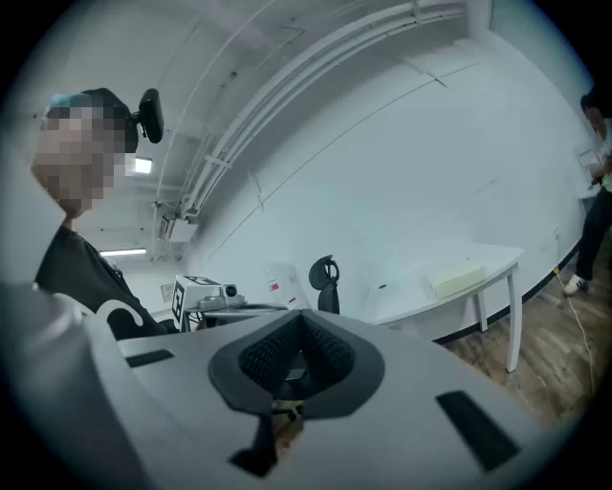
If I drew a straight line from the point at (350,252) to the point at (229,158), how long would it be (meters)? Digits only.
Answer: 1.85
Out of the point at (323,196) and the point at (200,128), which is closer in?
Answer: point at (323,196)
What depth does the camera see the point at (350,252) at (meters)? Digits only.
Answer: 1.27
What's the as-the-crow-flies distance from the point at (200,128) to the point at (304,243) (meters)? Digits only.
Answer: 2.40
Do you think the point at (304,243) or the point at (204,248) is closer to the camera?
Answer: point at (304,243)
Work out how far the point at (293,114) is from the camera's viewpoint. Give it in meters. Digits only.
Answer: 1.53
